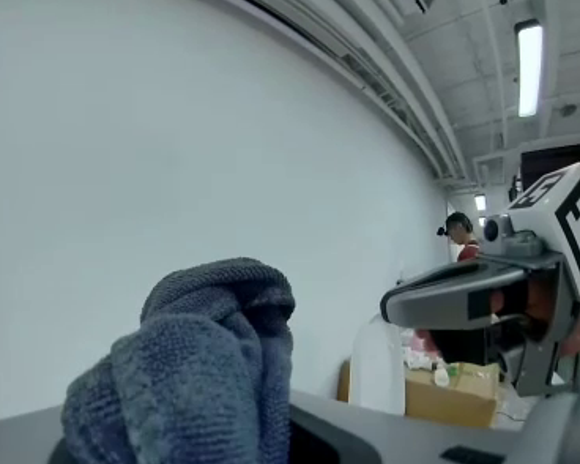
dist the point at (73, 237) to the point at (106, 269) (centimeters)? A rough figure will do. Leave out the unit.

13

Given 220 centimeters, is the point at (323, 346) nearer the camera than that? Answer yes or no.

Yes

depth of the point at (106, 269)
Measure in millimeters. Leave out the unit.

506

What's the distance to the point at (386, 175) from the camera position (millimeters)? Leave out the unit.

2021

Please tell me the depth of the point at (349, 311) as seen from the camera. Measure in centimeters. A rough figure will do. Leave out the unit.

136

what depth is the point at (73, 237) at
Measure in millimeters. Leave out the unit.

452

